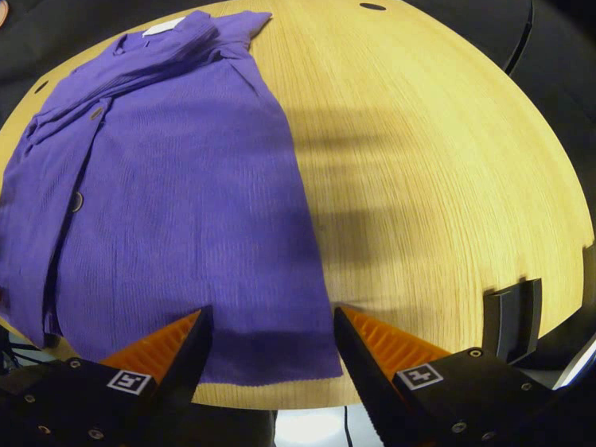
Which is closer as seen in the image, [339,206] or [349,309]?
[349,309]

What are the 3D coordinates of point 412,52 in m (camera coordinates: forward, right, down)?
(0.236, 0.161, -0.246)

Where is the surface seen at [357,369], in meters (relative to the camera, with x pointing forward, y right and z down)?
(0.104, 0.032, 0.081)

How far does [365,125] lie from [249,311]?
0.177 m

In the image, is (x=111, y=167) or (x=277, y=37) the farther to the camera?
(x=277, y=37)

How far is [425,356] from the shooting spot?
8.9cm

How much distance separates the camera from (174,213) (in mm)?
163

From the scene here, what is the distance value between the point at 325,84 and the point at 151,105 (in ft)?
0.568

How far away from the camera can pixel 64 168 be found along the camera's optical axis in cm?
17.0

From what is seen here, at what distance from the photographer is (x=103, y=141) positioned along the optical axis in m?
0.183

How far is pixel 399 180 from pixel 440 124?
3.55 inches

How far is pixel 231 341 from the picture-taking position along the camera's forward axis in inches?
5.41

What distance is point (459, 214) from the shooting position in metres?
0.163

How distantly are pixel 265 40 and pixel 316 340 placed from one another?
0.367 metres

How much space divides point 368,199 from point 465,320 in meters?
0.123

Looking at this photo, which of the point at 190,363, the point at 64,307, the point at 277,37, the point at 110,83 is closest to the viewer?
the point at 190,363

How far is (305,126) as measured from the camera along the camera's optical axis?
0.623 ft

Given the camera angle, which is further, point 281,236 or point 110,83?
point 110,83

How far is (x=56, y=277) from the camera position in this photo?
13.8cm

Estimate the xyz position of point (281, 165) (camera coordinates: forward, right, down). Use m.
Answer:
(0.176, -0.011, -0.047)

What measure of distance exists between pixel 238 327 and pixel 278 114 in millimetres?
182

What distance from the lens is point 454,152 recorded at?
181 millimetres

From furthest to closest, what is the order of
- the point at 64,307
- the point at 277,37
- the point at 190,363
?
the point at 277,37
the point at 64,307
the point at 190,363
